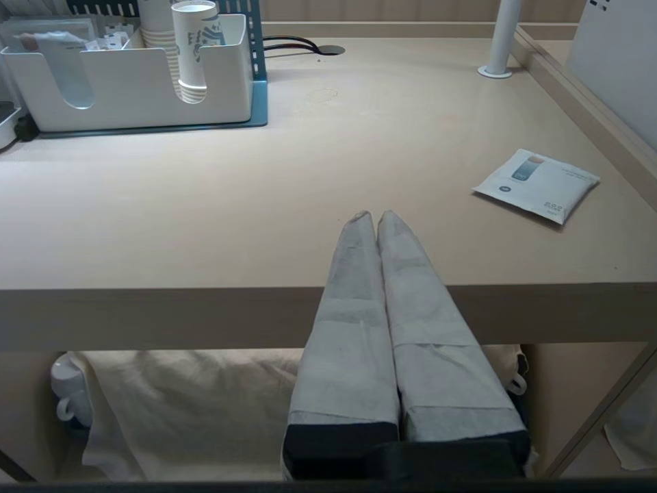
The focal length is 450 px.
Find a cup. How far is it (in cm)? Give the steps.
Location: (195, 21)
Opposite edges: (177, 45), (224, 40)
Size in pixels = √((224 - 177)² + (45 - 40)²) = 47 px
Physical size ≈ 5.6 cm
Depth = focal length · physical size / size in pixels = 450 · 5.6 / 47 = 53.6 cm
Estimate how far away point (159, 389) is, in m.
0.708
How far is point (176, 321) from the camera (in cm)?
40.9
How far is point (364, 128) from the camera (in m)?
0.597
